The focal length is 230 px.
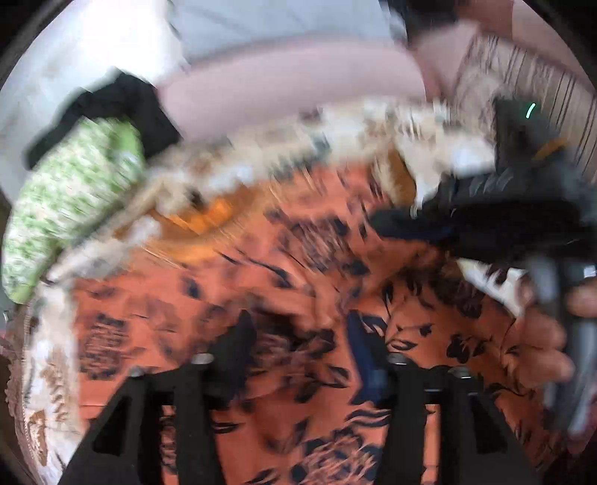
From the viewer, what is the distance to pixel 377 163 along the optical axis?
31.8 centimetres

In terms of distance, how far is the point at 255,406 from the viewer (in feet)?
0.483

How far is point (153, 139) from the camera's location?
365 mm

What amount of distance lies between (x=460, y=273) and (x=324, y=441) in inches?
7.70

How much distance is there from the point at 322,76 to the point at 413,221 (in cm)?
43.2

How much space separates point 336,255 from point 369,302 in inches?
2.30

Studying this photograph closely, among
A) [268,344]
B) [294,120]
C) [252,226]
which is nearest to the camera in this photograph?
[268,344]

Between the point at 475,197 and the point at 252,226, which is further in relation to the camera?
the point at 252,226

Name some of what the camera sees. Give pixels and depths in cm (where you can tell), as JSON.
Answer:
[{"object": "pink pillow", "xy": [291, 82], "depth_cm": 38.7}, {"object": "patterned bedspread", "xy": [261, 160], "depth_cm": 35.4}, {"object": "folded green-and-white garment", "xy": [75, 198]}]

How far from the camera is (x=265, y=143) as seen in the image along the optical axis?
0.388m

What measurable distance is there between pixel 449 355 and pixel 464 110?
1.993 ft

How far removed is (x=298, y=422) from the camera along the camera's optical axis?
0.448 feet

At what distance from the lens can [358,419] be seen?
13.1 centimetres

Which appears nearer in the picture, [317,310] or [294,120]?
[317,310]

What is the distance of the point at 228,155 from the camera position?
0.379 metres

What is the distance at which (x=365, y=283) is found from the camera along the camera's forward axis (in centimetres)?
20.0

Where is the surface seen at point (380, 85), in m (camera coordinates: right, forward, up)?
(0.200, 0.412, 0.412)

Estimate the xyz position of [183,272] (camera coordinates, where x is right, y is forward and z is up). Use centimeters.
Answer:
(-12.7, 23.1, -1.8)
